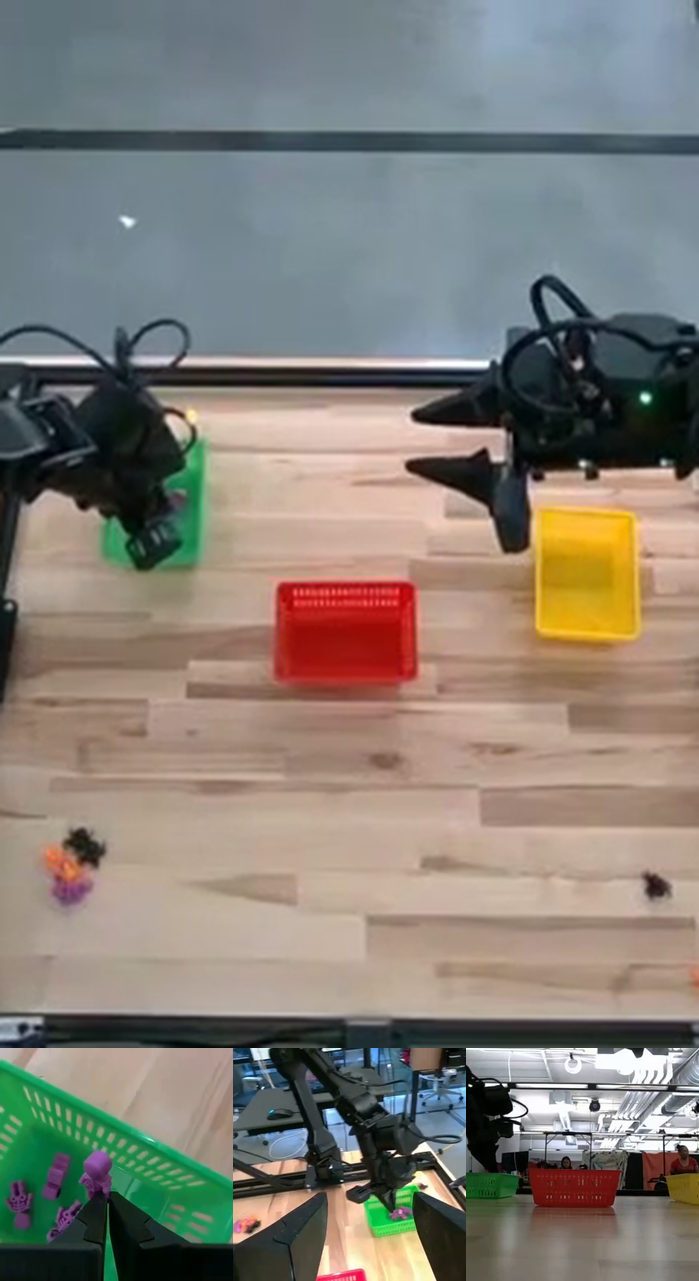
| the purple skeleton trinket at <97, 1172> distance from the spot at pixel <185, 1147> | 9.5 centimetres |
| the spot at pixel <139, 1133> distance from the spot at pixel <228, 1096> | 11.1 centimetres |
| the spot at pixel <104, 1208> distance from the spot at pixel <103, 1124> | 4.8 centimetres |
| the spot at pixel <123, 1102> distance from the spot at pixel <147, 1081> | 2.5 centimetres |
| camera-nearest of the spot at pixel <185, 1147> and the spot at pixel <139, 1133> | the spot at pixel <139, 1133> |
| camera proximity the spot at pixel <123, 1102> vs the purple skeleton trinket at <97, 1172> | the purple skeleton trinket at <97, 1172> |
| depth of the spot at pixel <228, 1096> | 17.9 centimetres |
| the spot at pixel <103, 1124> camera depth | 11.1 centimetres |
